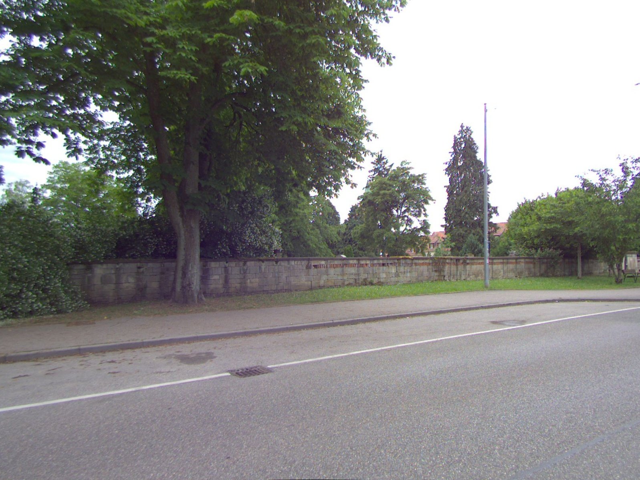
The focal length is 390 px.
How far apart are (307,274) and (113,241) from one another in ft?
24.0

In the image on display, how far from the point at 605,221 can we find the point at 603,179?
212 cm

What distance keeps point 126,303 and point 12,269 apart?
302 centimetres

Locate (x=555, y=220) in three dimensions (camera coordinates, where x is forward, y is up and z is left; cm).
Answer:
(2492, 119, -1485)

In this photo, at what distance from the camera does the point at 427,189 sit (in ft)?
191

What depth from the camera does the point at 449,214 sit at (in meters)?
55.5

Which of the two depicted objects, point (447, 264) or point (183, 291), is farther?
point (447, 264)

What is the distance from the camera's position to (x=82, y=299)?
10687 mm

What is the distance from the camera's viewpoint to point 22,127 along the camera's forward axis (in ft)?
33.4

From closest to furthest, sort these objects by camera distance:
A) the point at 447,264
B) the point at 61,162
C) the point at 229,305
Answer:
the point at 229,305 < the point at 447,264 < the point at 61,162

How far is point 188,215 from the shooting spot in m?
12.1

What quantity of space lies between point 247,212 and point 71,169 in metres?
51.3

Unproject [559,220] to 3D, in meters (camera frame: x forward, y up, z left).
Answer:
(25.06, 1.19, -15.14)

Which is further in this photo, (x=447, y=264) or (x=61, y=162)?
(x=61, y=162)

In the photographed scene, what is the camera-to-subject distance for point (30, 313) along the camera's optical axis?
9592 mm

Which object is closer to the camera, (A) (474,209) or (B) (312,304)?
(B) (312,304)

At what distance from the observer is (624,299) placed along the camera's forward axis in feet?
47.5

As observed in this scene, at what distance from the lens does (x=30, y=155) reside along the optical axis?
959 cm

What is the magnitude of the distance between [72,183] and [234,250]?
4519 cm

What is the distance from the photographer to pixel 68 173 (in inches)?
1986

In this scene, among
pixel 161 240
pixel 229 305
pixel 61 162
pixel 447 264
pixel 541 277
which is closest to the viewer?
pixel 229 305

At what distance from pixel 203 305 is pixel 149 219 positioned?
538 centimetres

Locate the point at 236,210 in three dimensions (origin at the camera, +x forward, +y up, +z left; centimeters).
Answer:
(1495, 107, 317)
